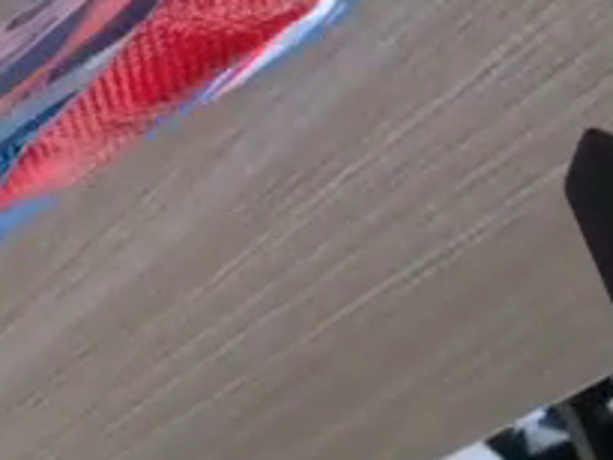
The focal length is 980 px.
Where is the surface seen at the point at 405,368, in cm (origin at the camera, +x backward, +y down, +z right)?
(-32.7, 4.5, 3.0)

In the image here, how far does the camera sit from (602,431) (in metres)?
0.893

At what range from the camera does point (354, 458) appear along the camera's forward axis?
351 millimetres

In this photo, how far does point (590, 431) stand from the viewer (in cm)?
90.1

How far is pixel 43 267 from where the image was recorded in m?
0.331

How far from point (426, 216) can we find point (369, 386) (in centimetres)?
6.8

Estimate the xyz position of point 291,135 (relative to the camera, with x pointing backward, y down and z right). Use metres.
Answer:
(-0.291, -0.027, -0.005)

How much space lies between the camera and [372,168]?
292 millimetres

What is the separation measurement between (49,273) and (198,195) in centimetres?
6.7

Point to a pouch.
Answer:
[109,76]

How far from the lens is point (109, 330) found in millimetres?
341

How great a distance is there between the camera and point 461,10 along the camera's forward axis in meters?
0.265

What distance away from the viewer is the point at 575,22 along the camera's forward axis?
0.263 metres
